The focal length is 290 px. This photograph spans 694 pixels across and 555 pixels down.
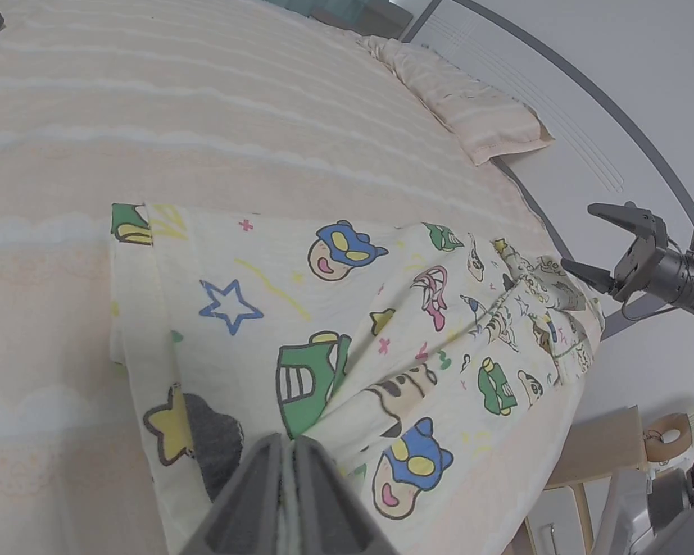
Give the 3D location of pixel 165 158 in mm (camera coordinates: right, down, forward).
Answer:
(-103, -72, 142)

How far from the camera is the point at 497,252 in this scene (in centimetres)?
37.0

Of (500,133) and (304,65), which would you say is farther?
(500,133)

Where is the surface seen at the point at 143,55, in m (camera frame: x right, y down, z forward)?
(-0.178, -0.214, 0.189)

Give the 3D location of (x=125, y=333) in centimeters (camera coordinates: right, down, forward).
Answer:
(-7.5, 1.9, 8.0)

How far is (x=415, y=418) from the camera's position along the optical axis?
0.123 m

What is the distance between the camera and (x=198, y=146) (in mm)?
163

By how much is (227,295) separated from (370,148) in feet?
0.891

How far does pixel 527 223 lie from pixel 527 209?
0.588ft

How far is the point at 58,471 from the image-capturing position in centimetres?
4.9

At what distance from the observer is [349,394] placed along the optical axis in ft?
0.376

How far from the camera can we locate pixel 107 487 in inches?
2.24

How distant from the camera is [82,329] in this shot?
0.251 feet

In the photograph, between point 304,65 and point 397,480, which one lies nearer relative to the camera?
point 397,480

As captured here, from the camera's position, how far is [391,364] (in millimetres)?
135

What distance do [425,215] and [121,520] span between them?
0.321m

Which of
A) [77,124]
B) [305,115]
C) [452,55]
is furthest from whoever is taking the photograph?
[452,55]

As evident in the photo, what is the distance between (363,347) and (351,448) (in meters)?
0.047

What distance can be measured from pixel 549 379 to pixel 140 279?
36.1 cm

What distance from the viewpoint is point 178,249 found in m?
0.108

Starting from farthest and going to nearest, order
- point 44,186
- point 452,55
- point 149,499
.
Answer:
point 452,55 > point 44,186 > point 149,499

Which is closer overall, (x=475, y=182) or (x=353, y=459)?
(x=353, y=459)

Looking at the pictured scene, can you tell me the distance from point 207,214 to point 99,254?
2.11 inches
